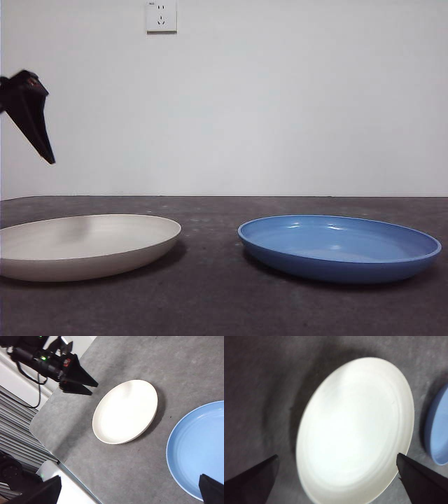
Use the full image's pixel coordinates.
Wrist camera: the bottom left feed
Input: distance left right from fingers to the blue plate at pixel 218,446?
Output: Right 165mm
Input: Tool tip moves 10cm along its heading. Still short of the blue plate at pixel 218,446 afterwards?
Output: Yes
